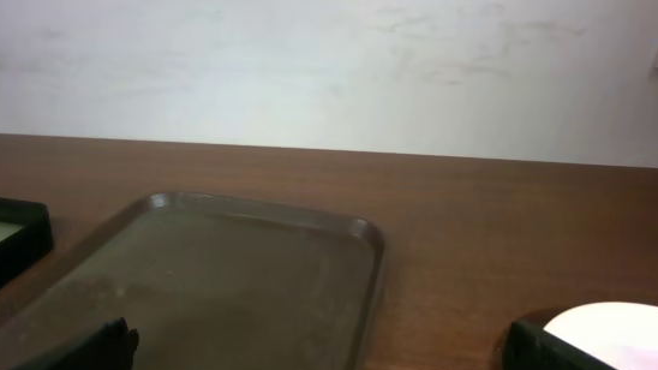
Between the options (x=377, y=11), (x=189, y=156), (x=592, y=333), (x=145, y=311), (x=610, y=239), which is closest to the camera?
(x=592, y=333)

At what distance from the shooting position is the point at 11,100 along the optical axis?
2.172 feet

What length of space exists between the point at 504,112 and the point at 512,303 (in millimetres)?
340

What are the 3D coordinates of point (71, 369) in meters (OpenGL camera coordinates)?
(-0.048, -0.034, -0.070)

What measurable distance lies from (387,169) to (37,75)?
59.9 cm

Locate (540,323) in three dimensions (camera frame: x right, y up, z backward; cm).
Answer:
(17.3, -11.4, -32.0)

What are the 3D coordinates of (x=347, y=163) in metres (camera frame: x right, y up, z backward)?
(0.028, 0.032, -0.593)

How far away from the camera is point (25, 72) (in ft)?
2.088

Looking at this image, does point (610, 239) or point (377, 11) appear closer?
point (610, 239)

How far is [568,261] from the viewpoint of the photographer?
15.51 inches

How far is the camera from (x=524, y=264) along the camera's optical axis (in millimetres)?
387

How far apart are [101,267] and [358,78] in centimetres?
41.9

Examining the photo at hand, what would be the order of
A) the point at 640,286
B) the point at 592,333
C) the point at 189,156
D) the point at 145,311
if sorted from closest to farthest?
the point at 592,333, the point at 145,311, the point at 640,286, the point at 189,156

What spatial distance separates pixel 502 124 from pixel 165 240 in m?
0.498

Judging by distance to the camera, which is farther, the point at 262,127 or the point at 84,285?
the point at 262,127

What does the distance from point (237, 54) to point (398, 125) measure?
269mm

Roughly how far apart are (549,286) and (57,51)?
0.757m

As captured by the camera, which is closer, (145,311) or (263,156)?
(145,311)

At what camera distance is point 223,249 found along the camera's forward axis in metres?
0.401

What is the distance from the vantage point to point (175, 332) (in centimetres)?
30.2

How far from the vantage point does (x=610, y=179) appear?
56.0 centimetres

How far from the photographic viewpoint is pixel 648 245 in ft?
1.379

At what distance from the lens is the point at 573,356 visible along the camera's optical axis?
7.3 centimetres
